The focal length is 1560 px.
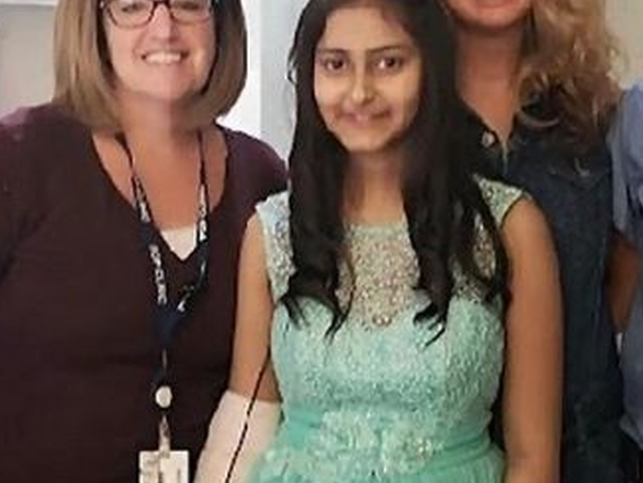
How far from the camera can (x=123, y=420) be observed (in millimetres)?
1726

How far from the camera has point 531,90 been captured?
182cm

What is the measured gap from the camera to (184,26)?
1740mm

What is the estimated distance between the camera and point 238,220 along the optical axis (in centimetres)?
180

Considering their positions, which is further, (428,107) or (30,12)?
(30,12)

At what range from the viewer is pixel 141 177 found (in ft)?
5.80

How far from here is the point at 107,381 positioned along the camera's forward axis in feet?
5.64

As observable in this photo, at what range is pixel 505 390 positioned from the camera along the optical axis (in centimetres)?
160

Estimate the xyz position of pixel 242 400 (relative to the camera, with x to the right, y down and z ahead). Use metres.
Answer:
(-0.09, 0.17, 1.71)

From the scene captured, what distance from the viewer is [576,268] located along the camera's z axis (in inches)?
69.0

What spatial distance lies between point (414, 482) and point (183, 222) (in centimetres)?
42

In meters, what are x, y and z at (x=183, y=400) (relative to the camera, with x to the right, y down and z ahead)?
(-0.16, 0.18, 1.76)

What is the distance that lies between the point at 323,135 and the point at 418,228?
146mm

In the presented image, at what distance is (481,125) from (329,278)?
0.26 metres

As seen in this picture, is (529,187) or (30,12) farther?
(30,12)

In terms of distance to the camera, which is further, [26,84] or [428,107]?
[26,84]

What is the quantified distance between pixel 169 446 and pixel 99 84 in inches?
16.2

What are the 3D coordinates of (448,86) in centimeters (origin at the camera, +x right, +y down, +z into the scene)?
(13, -16, 162)

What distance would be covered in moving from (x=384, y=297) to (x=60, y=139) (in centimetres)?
42

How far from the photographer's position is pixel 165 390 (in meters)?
1.73

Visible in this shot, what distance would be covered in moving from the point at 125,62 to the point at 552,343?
1.85 feet
